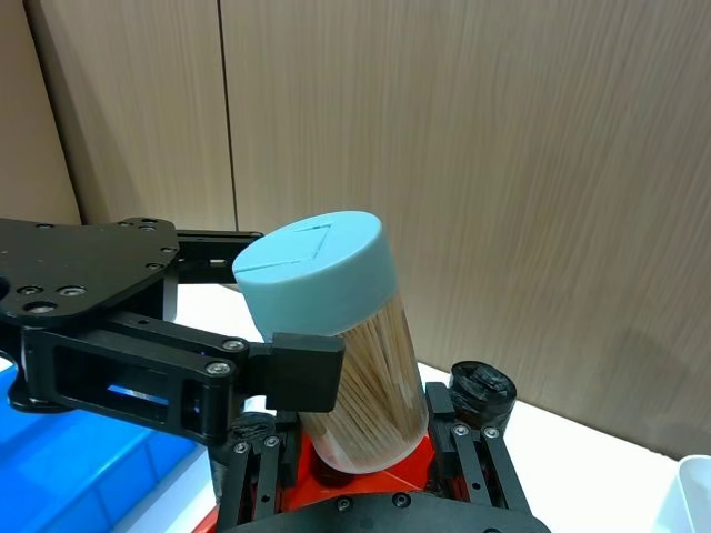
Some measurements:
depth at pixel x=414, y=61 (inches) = 17
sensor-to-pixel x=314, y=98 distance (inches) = 20
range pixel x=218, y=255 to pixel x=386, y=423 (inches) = 4
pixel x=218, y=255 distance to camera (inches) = 7
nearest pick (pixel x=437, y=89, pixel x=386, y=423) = pixel x=386, y=423
